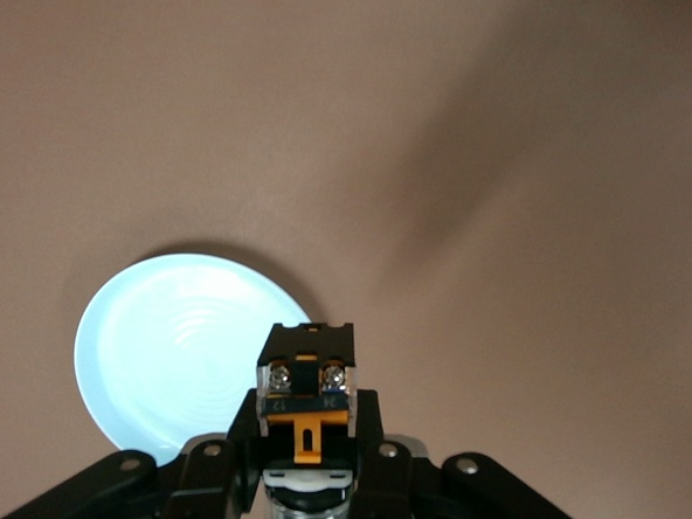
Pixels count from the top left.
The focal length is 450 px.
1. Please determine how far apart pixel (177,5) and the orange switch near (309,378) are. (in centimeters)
I'd say 25.5 centimeters.
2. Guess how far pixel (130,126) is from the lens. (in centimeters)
About 29.2 centimeters.
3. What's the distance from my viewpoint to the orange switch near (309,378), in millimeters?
124 millimeters, roughly.
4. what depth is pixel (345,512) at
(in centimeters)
13.0 centimeters from the camera.
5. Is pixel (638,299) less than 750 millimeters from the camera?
Yes
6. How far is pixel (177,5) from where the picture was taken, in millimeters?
Roughly 271 millimeters.
